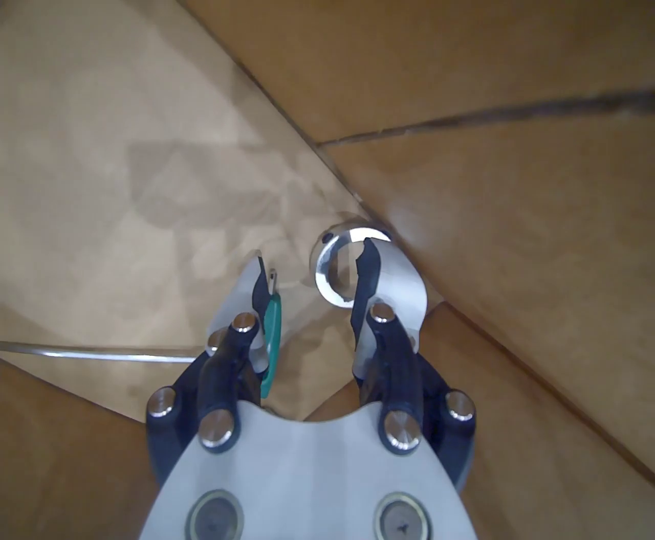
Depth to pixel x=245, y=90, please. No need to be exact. Estimated at 11 cm.
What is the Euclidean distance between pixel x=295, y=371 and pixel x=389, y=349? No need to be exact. Estimated: 13 cm.
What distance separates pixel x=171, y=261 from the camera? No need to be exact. It's about 13 cm away.
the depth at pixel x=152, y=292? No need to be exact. I'd estimate 14 cm.
